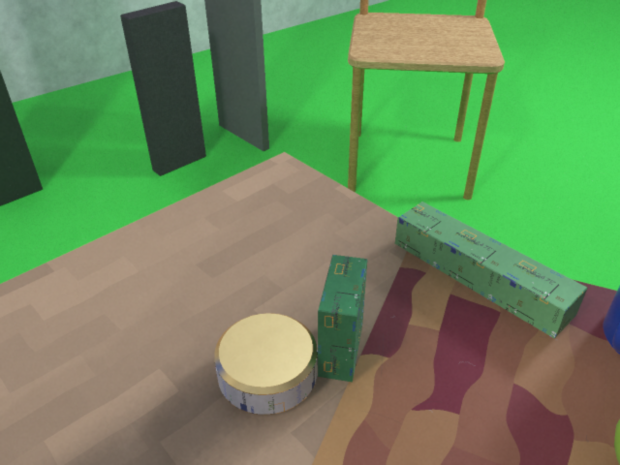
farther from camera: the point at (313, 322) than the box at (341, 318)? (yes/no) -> Yes
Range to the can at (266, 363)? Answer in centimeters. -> 45.6cm
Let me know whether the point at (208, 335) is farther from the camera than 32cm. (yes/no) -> Yes
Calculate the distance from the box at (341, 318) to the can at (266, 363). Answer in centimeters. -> 7.3cm
